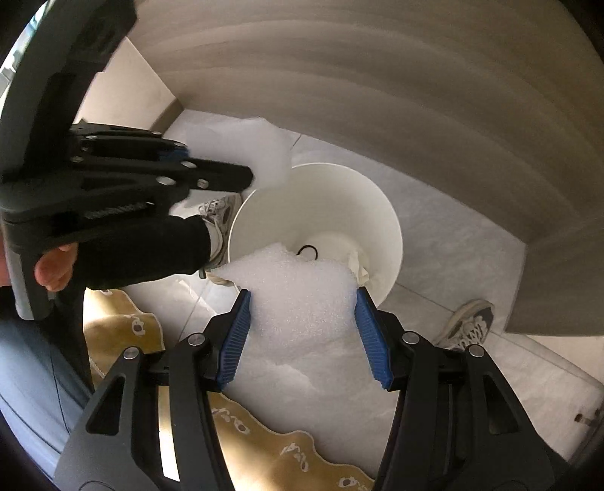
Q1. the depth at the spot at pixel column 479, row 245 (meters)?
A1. 0.490

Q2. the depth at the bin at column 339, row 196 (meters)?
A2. 0.394

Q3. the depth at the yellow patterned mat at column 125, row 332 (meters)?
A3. 0.382

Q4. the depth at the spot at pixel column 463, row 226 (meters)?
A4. 0.514

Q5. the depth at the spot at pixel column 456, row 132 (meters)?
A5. 0.345

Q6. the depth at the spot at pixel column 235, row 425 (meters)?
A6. 0.356

